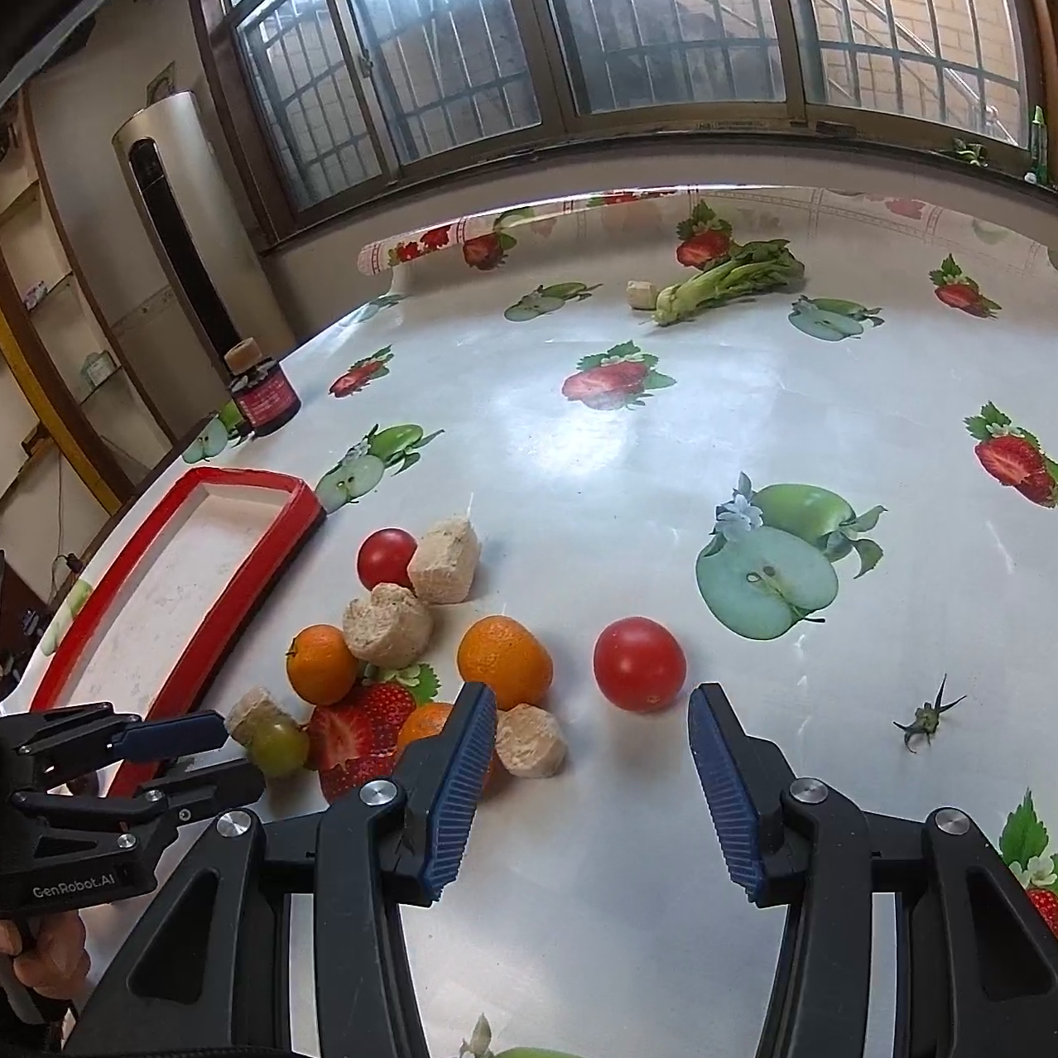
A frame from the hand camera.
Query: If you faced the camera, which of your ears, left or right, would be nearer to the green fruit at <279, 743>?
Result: right
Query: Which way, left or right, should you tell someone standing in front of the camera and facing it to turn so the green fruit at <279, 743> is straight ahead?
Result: right
